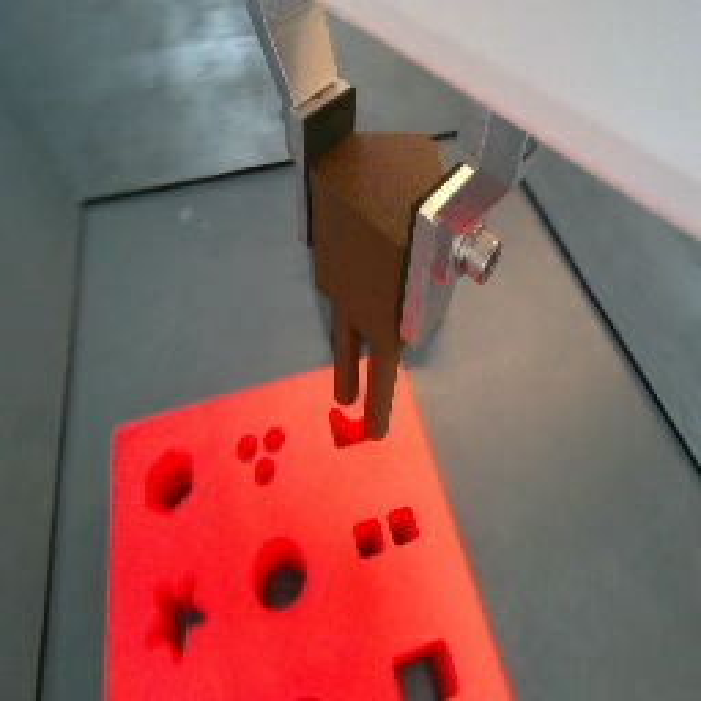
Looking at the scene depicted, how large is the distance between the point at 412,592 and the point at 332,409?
116mm

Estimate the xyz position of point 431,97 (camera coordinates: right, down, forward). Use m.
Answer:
(0.119, -0.258, 0.573)

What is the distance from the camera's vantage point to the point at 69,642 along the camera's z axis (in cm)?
30.3

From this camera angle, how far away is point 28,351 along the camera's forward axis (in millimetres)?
371

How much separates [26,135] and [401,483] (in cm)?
49.3

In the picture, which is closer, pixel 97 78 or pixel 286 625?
pixel 286 625

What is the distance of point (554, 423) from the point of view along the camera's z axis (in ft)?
1.302

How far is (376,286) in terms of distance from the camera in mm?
132

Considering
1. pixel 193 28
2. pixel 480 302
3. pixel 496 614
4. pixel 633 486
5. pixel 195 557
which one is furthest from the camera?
pixel 193 28

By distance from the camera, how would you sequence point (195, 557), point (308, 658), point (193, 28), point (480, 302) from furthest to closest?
point (193, 28)
point (480, 302)
point (195, 557)
point (308, 658)

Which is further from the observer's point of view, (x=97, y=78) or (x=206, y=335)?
(x=97, y=78)

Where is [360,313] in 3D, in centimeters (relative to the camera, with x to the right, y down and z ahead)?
(0.6, -1.0, 14.7)

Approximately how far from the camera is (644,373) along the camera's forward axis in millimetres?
418

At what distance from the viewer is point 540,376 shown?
42.0cm

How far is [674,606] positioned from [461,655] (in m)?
0.193

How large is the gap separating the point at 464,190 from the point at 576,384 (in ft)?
1.221

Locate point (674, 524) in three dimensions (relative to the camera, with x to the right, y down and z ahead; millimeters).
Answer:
(279, 107, 355)

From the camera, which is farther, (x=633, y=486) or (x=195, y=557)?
(x=633, y=486)

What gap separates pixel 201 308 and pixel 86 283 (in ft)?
0.428

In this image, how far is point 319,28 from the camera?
0.125m

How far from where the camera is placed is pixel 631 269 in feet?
1.440

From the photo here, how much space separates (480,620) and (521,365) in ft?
0.702

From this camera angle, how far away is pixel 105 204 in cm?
51.5
